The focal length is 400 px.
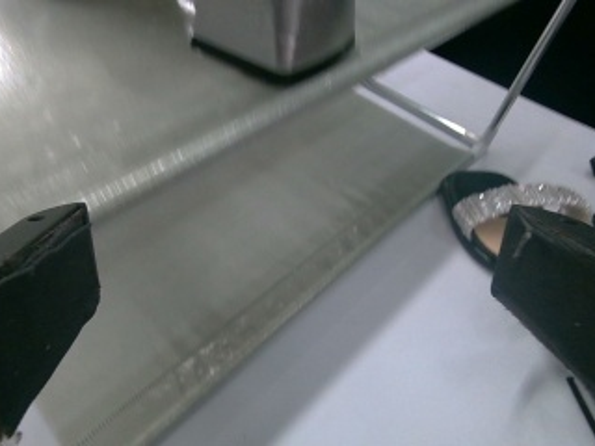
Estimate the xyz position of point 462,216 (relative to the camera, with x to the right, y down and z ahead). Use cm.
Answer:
(13.7, -0.5, 34.8)

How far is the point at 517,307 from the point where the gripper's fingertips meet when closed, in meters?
0.05

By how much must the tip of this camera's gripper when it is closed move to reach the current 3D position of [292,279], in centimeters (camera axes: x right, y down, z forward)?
(-0.6, 3.7, 19.9)

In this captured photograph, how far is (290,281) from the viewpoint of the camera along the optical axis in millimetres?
311

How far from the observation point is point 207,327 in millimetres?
277

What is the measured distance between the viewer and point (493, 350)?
0.30 meters

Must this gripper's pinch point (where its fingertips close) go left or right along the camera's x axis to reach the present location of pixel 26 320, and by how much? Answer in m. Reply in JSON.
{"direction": "left", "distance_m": 0.044}

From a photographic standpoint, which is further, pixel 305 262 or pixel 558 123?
pixel 558 123

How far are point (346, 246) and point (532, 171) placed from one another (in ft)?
0.77

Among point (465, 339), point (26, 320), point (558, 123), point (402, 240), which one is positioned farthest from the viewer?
point (558, 123)

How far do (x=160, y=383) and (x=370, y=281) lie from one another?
0.560ft

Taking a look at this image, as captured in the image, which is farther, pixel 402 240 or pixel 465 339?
pixel 402 240

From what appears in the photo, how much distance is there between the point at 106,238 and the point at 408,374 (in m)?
0.25

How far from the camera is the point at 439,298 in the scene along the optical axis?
319mm

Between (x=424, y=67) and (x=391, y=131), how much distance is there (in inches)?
6.58

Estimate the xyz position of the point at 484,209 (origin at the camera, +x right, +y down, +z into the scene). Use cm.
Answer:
(15.0, -1.1, 33.6)

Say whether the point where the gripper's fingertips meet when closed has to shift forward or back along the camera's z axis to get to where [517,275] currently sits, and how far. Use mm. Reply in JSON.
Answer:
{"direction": "back", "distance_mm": 32}

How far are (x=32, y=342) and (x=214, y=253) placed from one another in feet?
0.84

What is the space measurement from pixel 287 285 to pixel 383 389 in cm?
9.8

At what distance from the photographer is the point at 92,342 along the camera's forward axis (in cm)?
25.9

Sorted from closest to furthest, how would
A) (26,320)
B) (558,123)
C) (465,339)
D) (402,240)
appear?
1. (26,320)
2. (465,339)
3. (402,240)
4. (558,123)

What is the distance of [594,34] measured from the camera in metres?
0.54

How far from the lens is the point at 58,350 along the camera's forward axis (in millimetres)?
68

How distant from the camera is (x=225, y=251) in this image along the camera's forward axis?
321 millimetres

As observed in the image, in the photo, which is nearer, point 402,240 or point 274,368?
point 274,368

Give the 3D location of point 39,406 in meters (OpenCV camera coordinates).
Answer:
(-0.156, 0.111, 0.231)

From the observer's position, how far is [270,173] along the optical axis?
384mm
